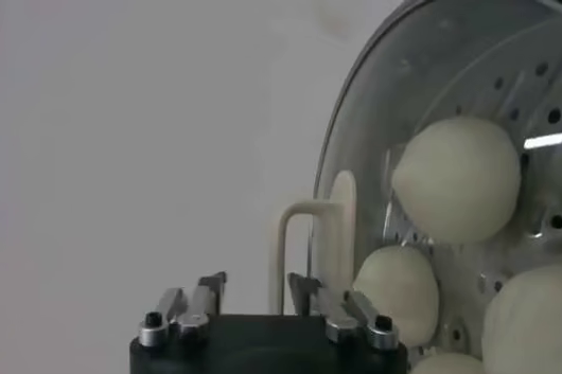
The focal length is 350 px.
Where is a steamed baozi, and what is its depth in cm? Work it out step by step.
Pixel: (456, 178)
Edges: (424, 129), (498, 232)
Size in the image = √((498 - 424)² + (232 - 129)²) = 127 px
Real size ≈ 7.6 cm
Distance = focal length × real size / size in the image = 350 × 7.6 / 127 = 20.9 cm
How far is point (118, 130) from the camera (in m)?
0.510
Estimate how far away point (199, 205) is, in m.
0.526
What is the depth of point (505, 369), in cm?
15.5
